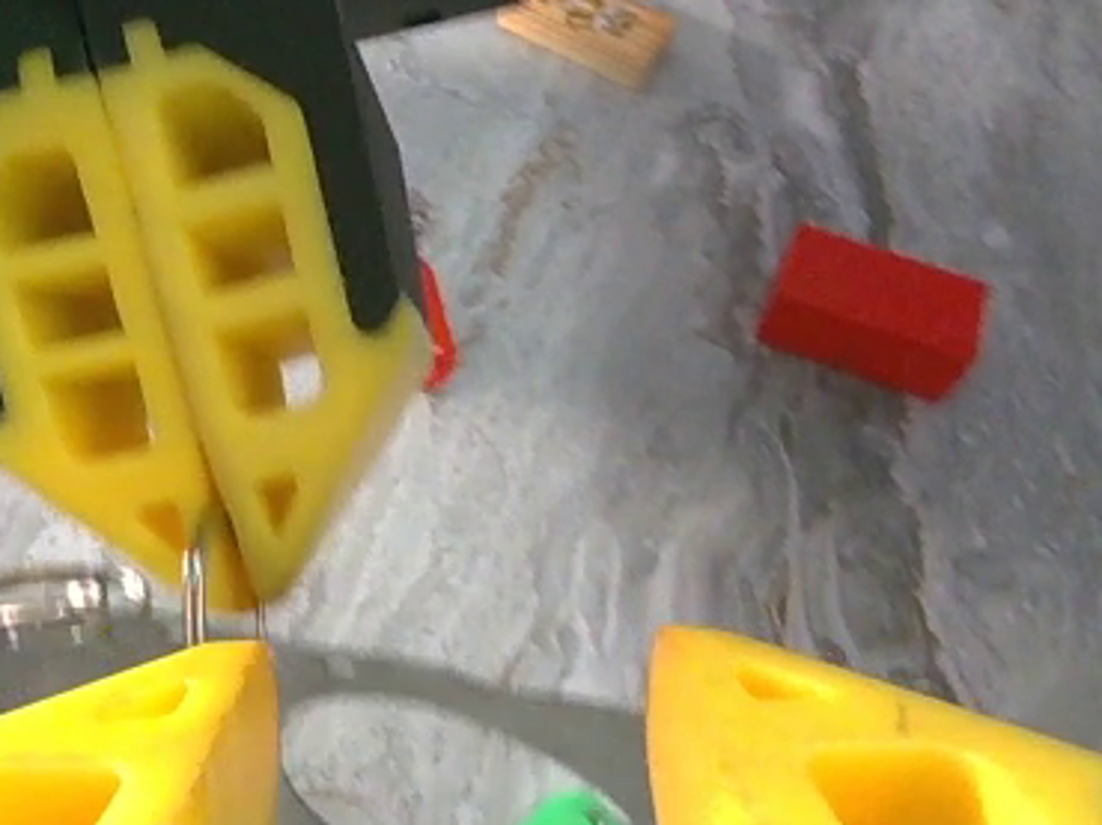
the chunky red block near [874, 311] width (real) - 4.0 cm.
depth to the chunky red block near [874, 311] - 34.5 cm.
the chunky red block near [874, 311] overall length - 6.1 cm.
